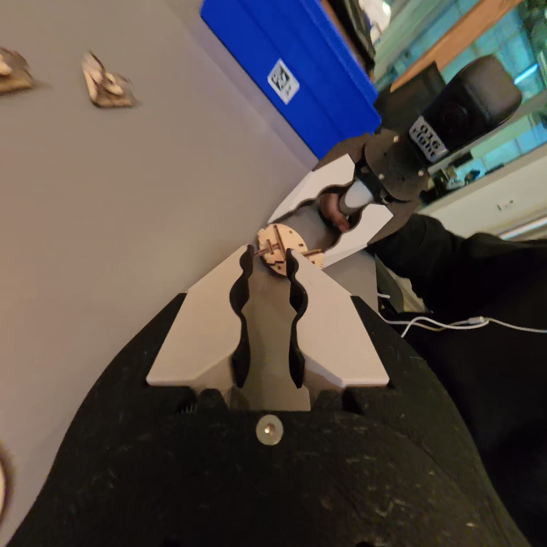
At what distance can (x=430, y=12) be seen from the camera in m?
3.912

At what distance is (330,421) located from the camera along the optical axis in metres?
0.052

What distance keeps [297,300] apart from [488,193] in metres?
3.242

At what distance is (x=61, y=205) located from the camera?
0.122 meters

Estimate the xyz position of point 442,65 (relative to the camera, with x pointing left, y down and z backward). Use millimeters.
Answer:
(-1444, -1772, -1957)

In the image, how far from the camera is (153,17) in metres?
0.241

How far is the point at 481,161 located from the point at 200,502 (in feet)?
18.064

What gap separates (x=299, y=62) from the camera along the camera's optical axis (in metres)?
0.308

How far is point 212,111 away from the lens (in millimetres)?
245

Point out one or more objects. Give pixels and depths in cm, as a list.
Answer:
- white printed sticker [283,80]: 33.0 cm
- lettered tag [428,139]: 20.2 cm

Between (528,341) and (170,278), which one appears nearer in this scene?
(170,278)

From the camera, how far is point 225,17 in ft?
0.981

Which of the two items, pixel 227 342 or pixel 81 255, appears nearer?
pixel 227 342

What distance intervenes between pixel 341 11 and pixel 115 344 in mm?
1670

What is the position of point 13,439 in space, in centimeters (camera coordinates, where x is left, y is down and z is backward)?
(9.5, 6.1, -8.4)

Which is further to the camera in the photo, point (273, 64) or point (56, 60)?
point (273, 64)

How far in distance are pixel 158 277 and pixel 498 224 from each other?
3494mm

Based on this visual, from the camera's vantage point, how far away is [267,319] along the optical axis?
184 millimetres
